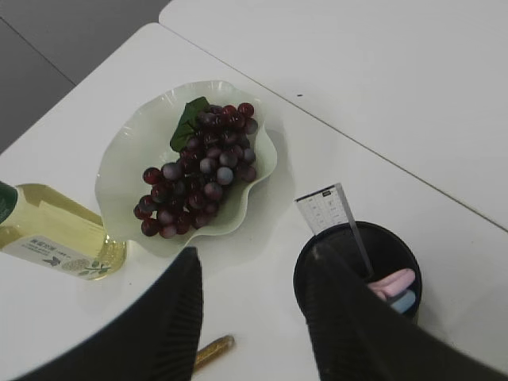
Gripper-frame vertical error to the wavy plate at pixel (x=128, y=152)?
4.0 in down
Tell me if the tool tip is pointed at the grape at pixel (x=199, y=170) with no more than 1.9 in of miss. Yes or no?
No
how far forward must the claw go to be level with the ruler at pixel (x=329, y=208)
Roughly 4.9 in
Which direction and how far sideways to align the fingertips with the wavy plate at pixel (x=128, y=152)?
5.8 in left
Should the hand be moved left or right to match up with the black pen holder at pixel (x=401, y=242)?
Right
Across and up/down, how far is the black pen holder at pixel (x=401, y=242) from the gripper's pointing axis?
4.1 in right, 3.1 in down
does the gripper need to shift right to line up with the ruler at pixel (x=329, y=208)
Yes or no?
Yes
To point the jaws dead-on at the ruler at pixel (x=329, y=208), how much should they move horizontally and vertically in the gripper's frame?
2.1 in right, 2.1 in down
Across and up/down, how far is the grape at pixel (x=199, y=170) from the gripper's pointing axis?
2.0 in left, 3.6 in down
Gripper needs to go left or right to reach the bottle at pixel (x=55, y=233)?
Left
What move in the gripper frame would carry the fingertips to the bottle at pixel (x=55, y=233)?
7.2 in left, 5.2 in down, 8.8 in forward
